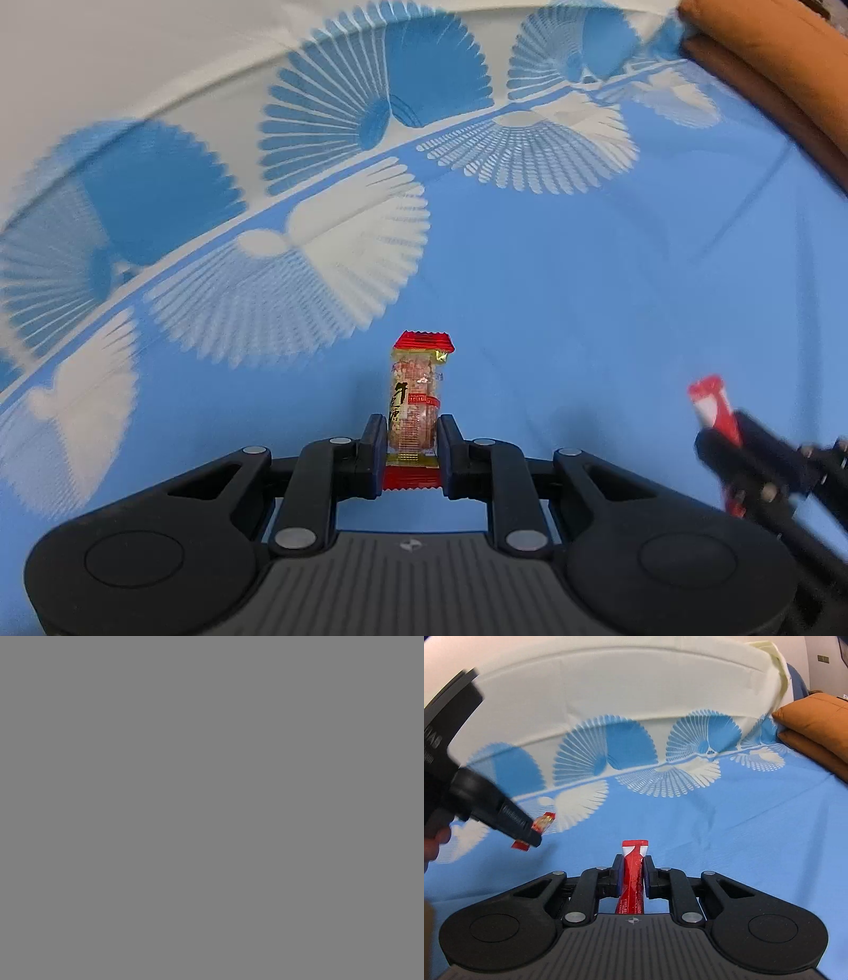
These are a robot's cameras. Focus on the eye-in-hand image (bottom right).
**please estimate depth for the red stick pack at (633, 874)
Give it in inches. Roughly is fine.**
Depth: 5 inches.

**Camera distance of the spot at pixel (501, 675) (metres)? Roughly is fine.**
Around 0.32 metres.

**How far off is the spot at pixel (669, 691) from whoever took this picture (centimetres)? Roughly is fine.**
It's roughly 46 centimetres from the lens.

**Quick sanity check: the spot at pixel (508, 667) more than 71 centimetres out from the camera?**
No

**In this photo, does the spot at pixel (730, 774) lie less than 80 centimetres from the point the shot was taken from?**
Yes

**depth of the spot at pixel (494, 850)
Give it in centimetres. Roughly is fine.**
It's roughly 33 centimetres from the lens.

